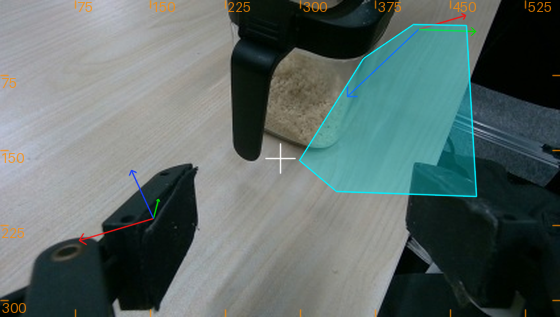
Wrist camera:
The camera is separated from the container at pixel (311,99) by 15.0 centimeters.
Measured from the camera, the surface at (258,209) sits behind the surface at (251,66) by 3.8 centimeters.
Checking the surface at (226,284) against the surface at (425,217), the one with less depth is the surface at (425,217).
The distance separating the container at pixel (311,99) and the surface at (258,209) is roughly 6.4 centimeters.
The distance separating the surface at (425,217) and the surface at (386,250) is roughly 6.5 centimeters.
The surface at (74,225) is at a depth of 14.1 centimeters.
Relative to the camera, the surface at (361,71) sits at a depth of 14.2 centimeters.
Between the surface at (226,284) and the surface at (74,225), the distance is 8.2 centimeters.
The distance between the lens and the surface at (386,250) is 14.2 centimeters.
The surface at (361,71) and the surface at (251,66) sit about 6.0 centimeters from each other.
